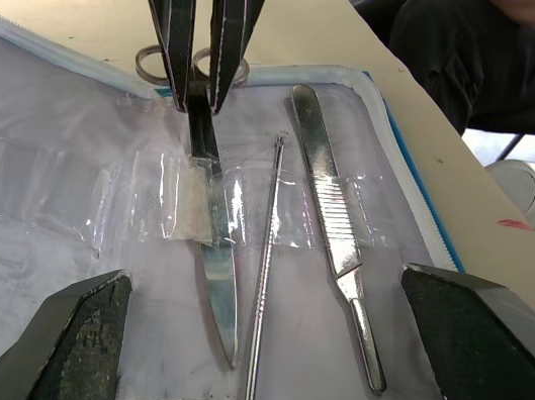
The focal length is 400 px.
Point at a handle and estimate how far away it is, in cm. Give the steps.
Location: (366, 340)
Endpoints: (357, 298), (379, 393)
Size in pixels = sqrt((379 - 357)^2 + (393 - 298)^2) = 98 px
Physical size: about 2.3 cm
Distance from the camera = focal length * physical size / size in pixels = 400 * 2.3 / 98 = 9.4 cm
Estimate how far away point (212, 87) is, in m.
0.133
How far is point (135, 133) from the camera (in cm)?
14.3
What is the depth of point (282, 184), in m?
0.128
